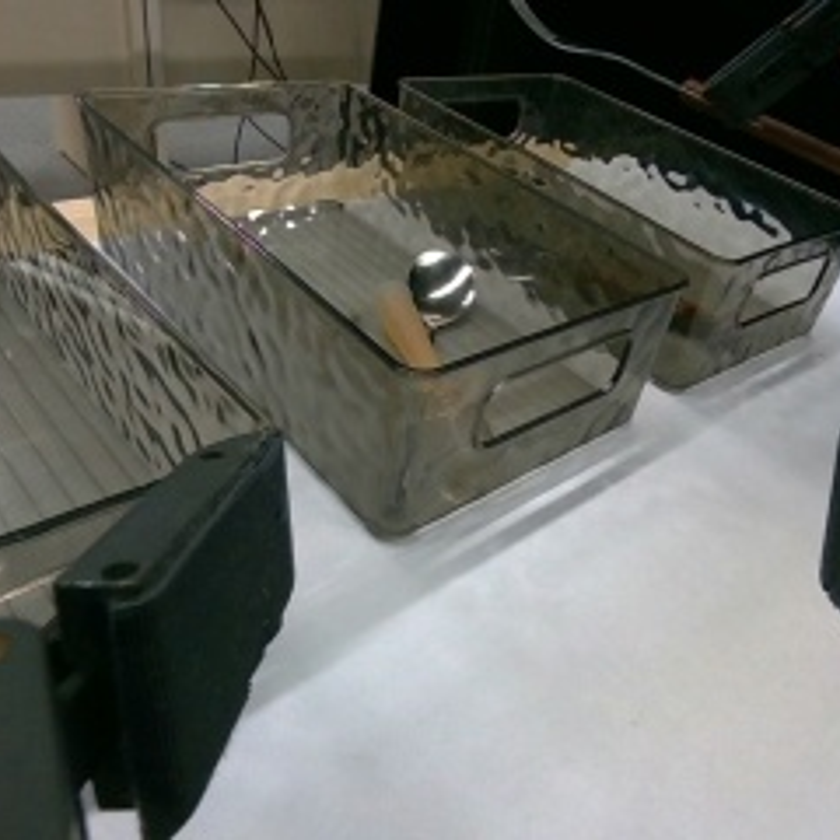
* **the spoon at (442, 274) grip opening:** 0.030 metres
